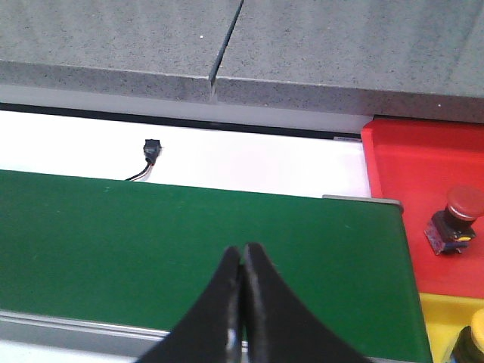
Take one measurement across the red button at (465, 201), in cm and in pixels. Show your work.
Actual size ≈ 3.6 cm
Endpoints: (465, 185), (465, 219)
Size in pixels = 219 − 185 = 34 px
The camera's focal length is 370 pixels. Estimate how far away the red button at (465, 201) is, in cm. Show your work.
Distance = focal length × actual size / size in pixels = 370 × 3.6 / 34 = 39.2 cm
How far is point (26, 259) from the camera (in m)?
0.331
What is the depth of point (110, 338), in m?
0.306
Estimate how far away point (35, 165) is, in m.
0.510
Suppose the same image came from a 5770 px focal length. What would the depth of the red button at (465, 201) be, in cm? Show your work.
Distance = focal length × actual size / size in pixels = 5770 × 3.6 / 34 = 610.9 cm
